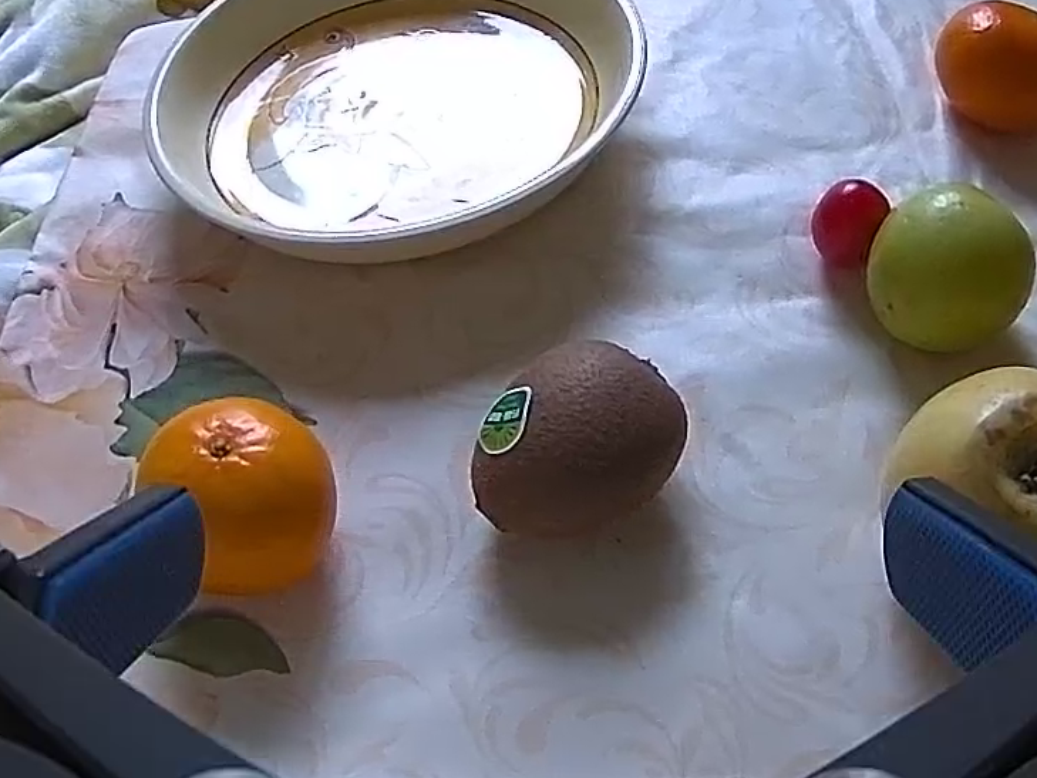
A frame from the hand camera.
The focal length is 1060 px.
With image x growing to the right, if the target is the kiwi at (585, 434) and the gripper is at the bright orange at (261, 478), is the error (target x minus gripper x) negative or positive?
positive

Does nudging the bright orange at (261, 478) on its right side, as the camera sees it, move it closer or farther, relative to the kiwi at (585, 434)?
farther

